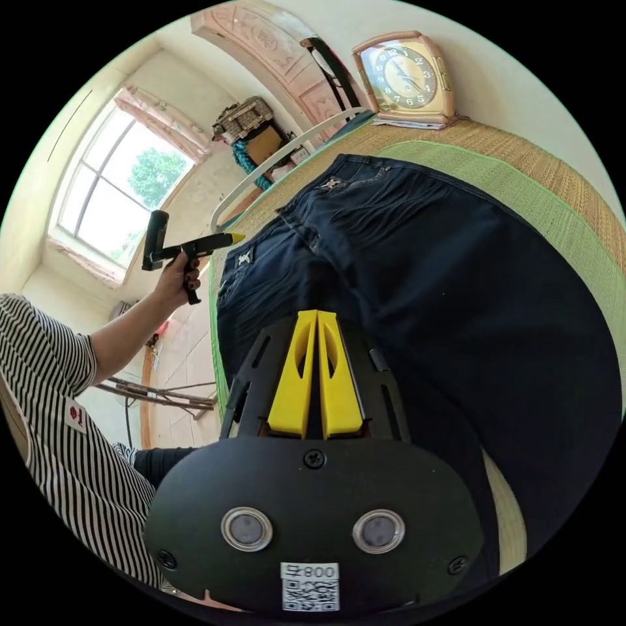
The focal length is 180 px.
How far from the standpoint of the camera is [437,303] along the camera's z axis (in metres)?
0.207

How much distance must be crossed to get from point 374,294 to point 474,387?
177mm

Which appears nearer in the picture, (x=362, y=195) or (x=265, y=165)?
(x=362, y=195)

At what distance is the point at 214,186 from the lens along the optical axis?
2372 millimetres

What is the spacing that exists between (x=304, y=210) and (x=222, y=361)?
1.372ft

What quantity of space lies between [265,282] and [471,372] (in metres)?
0.400

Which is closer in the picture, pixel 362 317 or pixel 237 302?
pixel 362 317

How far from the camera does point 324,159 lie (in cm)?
59.9

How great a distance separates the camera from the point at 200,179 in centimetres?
216.2

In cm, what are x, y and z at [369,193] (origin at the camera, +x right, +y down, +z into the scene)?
(12.0, -29.2, 35.6)

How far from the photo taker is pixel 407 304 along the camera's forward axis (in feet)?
0.739

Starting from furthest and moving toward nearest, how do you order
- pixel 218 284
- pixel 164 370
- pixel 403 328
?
pixel 164 370 → pixel 218 284 → pixel 403 328

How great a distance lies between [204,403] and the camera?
1254mm

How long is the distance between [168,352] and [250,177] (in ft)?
10.279

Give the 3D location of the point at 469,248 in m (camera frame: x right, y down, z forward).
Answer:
(0.223, -0.105, 0.202)

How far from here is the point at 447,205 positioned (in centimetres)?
24.5

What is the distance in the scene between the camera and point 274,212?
595 mm

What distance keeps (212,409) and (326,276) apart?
158.8 centimetres

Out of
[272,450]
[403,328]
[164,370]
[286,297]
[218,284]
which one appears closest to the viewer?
[272,450]

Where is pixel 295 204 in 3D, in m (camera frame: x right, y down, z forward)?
(-0.062, -0.329, 0.462)

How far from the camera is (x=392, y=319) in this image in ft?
0.743

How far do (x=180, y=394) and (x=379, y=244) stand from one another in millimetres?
1609

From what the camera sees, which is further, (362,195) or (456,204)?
(362,195)
